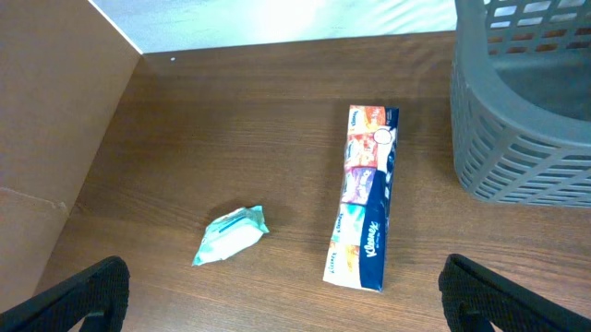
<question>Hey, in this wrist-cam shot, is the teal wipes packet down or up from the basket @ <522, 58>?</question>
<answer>Down.</answer>
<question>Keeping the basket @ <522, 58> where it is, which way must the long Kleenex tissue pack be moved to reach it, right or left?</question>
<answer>Right.</answer>
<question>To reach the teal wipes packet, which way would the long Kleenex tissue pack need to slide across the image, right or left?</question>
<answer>Left.</answer>
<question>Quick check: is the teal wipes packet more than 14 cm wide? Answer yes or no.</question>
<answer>No.</answer>
